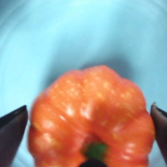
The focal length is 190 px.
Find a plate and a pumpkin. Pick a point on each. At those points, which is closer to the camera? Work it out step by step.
Plate: pixel (77, 23), depth ≈ 16.4 cm
Pumpkin: pixel (93, 99), depth ≈ 10.7 cm
Comparison: 10.7 < 16.4
Closer: pumpkin
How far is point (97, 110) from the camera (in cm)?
10.5
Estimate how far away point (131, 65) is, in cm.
16.2
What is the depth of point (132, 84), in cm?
11.7
